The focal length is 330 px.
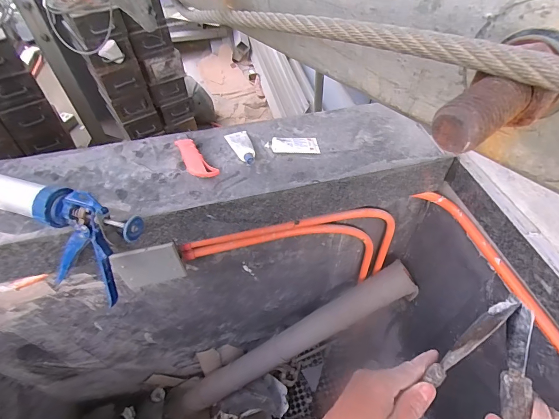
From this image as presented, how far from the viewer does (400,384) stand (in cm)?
32.0

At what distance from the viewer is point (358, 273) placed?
1.04m

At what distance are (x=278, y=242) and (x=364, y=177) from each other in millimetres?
297

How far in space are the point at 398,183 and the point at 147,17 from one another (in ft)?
2.38

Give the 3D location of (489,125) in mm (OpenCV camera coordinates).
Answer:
(60, -24, 92)

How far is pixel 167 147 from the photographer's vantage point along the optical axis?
2.317 feet

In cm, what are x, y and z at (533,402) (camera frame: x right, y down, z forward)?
(22.2, 16.9, 28.2)

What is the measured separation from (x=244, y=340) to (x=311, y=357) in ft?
1.21

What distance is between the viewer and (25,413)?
3.610 feet

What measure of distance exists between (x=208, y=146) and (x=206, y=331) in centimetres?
70.4

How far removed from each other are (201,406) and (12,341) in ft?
2.36

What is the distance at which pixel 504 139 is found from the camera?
0.13m

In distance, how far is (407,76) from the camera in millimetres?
153

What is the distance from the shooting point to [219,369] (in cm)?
133.0

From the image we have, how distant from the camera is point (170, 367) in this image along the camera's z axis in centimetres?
133.3

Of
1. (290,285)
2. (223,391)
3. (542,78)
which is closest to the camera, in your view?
(542,78)

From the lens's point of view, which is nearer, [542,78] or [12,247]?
[542,78]

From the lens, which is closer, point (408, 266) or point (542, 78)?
point (542, 78)

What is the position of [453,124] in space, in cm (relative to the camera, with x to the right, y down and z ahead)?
(4.9, -2.4, 9.2)

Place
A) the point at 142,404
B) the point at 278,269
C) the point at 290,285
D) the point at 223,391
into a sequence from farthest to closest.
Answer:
the point at 142,404, the point at 223,391, the point at 290,285, the point at 278,269

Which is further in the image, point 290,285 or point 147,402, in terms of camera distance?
point 147,402

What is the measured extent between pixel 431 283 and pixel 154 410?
4.116ft

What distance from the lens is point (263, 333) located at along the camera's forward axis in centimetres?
127.8
